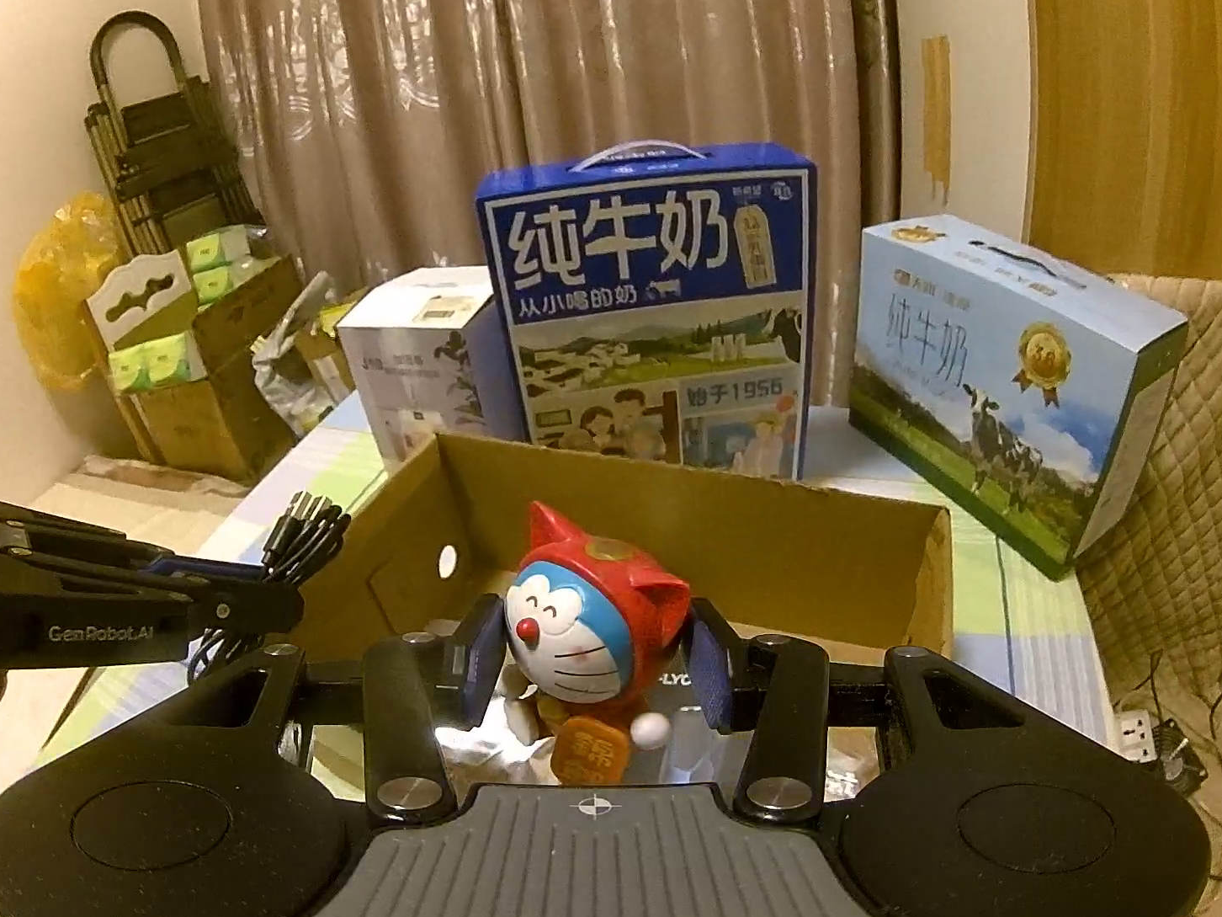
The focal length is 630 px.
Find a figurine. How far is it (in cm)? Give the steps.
Position in the image: (597, 616)
Opposite edges: (509, 636), (665, 660)
Size in the image = √((665 - 509)² + (660 - 636)²) = 158 px
Real size ≈ 3.2 cm
Depth = focal length · real size / size in the image = 630 · 3.2 / 158 = 12.8 cm
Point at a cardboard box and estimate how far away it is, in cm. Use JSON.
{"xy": [424, 343], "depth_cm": 46.6}
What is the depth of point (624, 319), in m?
0.421
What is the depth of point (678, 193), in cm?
37.3
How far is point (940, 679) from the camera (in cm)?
7.6
